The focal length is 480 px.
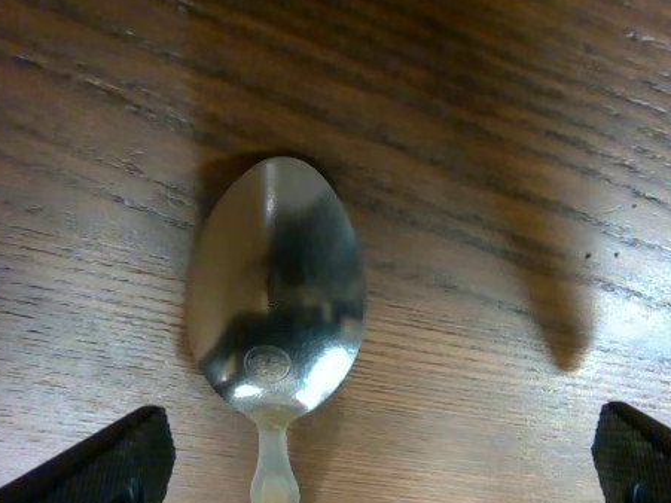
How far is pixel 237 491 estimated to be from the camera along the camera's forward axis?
13.1cm

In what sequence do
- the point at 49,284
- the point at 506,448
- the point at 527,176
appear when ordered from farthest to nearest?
the point at 506,448 → the point at 49,284 → the point at 527,176

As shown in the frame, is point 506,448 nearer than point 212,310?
No

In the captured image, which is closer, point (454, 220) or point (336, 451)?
point (454, 220)

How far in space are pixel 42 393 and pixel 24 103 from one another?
0.222 feet

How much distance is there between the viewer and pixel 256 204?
71mm

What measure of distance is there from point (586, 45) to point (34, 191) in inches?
3.26

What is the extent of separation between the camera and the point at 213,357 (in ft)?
0.26

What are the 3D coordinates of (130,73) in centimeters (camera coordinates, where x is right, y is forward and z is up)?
(-2.7, 6.7, 2.4)

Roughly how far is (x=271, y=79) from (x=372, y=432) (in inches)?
3.19

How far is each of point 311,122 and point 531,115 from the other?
1.22 inches

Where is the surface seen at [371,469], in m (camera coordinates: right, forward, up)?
(0.009, 0.121, -0.055)

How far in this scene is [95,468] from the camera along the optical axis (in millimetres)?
75

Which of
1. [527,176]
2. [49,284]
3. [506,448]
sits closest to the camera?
[527,176]

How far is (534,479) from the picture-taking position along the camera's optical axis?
121mm

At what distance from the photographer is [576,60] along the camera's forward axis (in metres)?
0.06

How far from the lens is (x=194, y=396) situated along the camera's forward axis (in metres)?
0.11

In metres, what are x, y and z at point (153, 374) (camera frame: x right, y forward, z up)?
(-0.037, 0.104, -0.025)

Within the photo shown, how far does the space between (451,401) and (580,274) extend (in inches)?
1.59

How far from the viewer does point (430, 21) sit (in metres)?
0.06

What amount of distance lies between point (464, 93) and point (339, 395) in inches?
2.67

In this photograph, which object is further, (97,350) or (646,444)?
(97,350)

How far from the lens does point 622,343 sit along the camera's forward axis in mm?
90
